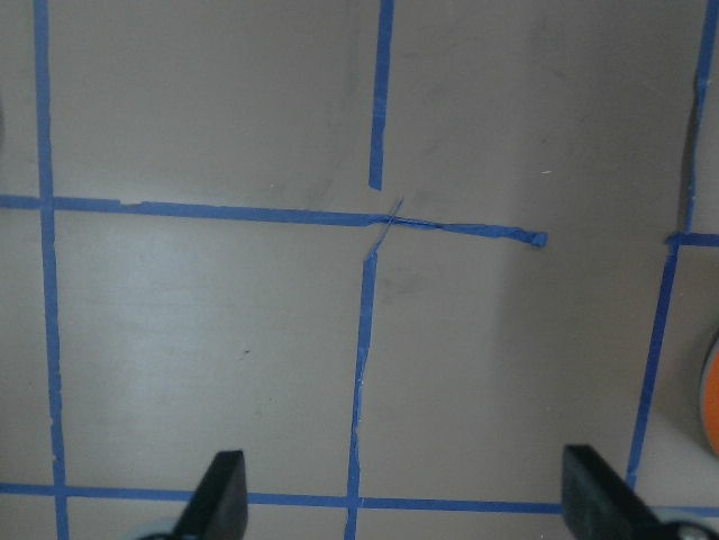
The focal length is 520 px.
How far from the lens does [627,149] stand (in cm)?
38.9

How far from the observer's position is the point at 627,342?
0.416 meters

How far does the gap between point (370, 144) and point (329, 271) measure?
0.100m

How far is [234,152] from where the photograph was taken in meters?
0.382

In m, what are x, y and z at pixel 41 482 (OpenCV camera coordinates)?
(-0.262, 0.172, 0.424)

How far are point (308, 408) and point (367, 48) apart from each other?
27.7 cm

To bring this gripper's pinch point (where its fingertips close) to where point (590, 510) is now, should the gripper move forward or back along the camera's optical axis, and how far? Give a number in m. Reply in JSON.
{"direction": "back", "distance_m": 0.033}

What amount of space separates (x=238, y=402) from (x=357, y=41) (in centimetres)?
28.8

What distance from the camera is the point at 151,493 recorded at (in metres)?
0.429

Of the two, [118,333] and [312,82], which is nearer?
[312,82]

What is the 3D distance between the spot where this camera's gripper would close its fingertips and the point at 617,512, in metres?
0.065

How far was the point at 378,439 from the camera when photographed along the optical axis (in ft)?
1.394

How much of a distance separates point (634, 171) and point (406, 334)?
0.695ft

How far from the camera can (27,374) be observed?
1.337 feet

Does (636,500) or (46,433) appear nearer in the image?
(636,500)

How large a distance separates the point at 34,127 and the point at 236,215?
157 millimetres

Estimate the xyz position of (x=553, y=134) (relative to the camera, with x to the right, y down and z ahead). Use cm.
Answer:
(14.2, -10.2, 38.6)

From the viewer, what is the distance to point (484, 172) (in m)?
0.390

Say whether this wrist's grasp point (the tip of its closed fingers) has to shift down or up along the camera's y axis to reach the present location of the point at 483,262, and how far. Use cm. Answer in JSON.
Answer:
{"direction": "up", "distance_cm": 6.5}

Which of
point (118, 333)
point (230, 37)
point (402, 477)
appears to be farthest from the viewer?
point (402, 477)

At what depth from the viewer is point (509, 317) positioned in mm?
410

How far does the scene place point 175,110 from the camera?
37.6cm

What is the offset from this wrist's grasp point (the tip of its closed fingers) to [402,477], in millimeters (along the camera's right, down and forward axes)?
(22, 112, 271)

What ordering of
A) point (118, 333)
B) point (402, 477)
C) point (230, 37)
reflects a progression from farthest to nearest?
point (402, 477) → point (118, 333) → point (230, 37)

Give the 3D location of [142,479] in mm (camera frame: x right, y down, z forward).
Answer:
(-179, 170, 426)

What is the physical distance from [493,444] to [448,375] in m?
0.072

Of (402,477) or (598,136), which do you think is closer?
(598,136)
